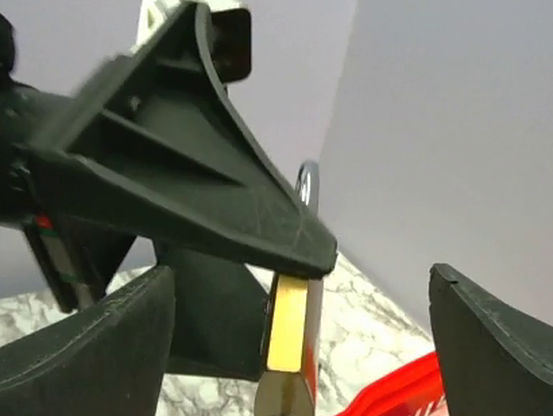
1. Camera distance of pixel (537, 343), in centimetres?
8.5 centimetres
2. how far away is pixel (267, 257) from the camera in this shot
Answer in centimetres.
14.5 centimetres
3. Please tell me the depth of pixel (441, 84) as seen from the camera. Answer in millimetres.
725 millimetres
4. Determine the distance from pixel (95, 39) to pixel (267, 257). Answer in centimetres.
58.1 centimetres
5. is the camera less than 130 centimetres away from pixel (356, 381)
yes
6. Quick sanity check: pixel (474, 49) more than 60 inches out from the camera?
no
